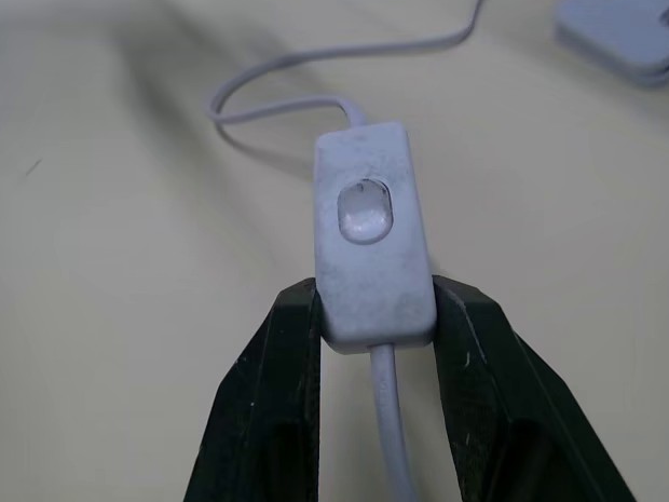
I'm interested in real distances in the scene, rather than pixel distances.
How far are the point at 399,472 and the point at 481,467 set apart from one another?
17 millimetres

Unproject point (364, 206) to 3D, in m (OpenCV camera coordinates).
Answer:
(0.006, -0.010, 0.094)

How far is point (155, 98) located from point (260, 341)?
21.4 centimetres

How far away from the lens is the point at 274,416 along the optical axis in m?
0.06

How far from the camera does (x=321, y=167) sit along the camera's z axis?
100mm

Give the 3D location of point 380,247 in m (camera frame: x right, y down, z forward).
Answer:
(0.010, -0.001, 0.090)

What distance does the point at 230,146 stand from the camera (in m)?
0.21

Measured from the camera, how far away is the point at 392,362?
8.3 cm

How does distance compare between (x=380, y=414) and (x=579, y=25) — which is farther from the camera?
(x=579, y=25)

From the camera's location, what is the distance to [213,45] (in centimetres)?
26.9

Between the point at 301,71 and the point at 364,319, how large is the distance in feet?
0.65

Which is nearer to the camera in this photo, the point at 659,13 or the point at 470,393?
the point at 470,393

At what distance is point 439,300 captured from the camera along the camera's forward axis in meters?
0.09

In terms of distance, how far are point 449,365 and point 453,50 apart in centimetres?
22.6

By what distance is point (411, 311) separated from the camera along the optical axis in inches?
3.27

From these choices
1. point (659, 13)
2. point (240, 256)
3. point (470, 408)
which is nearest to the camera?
point (470, 408)

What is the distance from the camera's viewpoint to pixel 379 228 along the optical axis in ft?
0.30

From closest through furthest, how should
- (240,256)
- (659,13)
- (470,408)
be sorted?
1. (470,408)
2. (240,256)
3. (659,13)

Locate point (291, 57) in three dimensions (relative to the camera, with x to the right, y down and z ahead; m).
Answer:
(-0.025, -0.115, 0.253)

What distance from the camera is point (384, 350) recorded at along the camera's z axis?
3.26 inches

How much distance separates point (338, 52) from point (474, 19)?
92 mm

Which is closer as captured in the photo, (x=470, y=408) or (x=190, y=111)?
(x=470, y=408)
